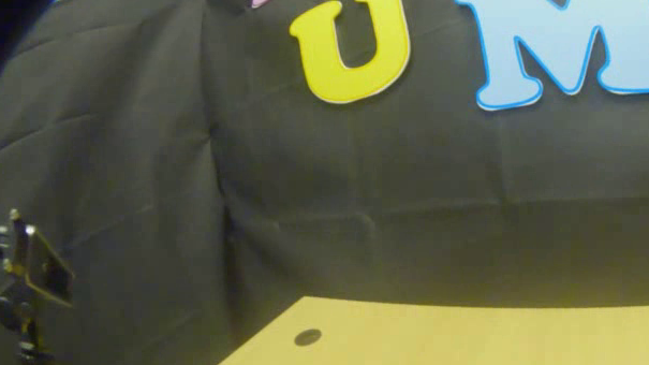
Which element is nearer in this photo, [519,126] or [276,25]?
[519,126]

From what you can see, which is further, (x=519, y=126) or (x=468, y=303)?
(x=468, y=303)

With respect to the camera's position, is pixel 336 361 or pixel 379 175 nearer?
pixel 336 361

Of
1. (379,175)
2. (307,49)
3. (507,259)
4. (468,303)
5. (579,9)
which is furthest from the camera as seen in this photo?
(307,49)

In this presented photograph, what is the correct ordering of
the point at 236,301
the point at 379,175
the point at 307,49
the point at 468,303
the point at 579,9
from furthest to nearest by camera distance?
1. the point at 236,301
2. the point at 307,49
3. the point at 379,175
4. the point at 468,303
5. the point at 579,9

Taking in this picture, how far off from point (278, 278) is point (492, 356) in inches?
27.68

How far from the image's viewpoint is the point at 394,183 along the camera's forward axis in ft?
2.274

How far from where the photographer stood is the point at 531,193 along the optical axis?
49.1 cm

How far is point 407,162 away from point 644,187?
0.437 m

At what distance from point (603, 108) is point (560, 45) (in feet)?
0.455

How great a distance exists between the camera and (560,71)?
42.8cm

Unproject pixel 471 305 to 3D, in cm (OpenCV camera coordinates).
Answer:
(28.6, 28.0, 60.3)

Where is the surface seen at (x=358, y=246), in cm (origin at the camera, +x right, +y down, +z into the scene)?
(7.7, 16.4, 77.4)

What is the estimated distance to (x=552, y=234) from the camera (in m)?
0.467

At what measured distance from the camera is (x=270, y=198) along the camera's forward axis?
92.5 cm

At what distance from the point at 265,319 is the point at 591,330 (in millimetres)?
950

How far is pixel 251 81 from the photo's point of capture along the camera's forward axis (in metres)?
0.931

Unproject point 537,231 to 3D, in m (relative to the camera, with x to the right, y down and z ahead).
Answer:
(0.352, 0.085, 0.487)

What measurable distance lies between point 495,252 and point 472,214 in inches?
3.63

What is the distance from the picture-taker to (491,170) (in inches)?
21.34

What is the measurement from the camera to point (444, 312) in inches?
20.80

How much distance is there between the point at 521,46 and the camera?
473mm

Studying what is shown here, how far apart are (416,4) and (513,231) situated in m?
0.548
